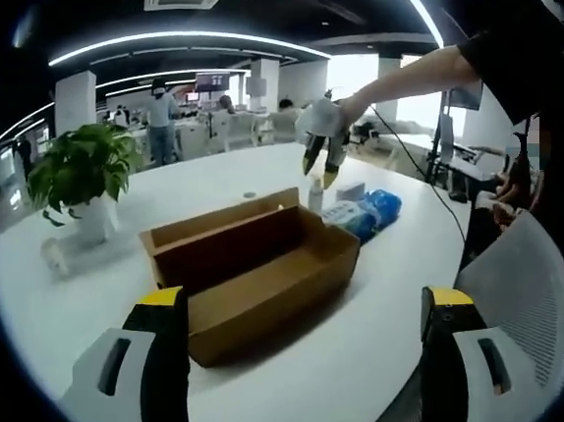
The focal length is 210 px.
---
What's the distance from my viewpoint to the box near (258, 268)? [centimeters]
37.5 centimeters.
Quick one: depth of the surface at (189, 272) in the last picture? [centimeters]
30.6 centimeters.
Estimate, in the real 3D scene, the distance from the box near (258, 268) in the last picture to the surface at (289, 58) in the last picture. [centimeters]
712.6 centimeters.
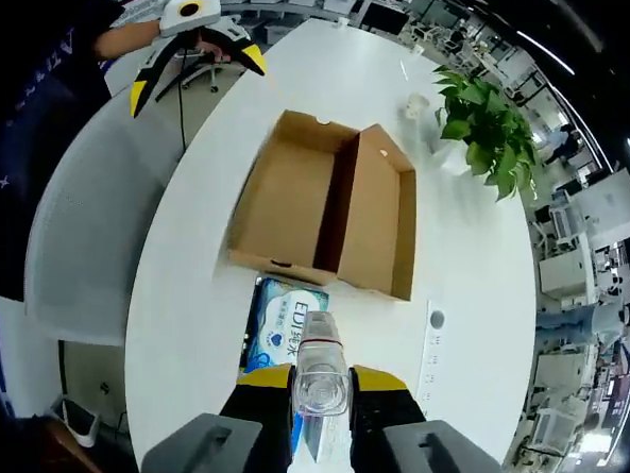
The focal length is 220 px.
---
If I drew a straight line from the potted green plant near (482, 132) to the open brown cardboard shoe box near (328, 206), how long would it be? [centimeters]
41.5 centimeters.
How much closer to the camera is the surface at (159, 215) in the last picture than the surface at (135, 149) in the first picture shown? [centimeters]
11.6 centimeters.
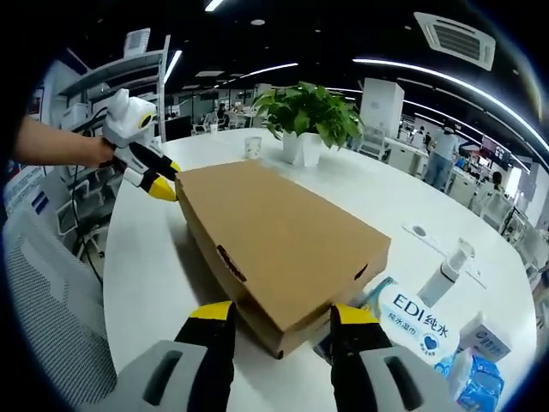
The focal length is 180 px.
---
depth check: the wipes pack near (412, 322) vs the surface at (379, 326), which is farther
The wipes pack near (412, 322).
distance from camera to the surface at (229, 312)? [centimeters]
9.3 centimeters.
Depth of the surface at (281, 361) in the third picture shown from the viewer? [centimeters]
14.2 centimeters.
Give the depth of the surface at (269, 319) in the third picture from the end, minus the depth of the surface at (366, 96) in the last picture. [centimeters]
-365.5 centimeters.
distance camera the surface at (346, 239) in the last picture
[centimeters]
14.4 centimeters.
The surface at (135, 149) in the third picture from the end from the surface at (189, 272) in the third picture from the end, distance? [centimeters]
41.0 centimeters.
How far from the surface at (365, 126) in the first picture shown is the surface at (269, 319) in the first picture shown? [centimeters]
500.6 centimeters.
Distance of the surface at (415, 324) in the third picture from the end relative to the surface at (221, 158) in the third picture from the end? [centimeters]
105.6 centimeters.
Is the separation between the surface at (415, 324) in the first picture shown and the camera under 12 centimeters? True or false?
False.
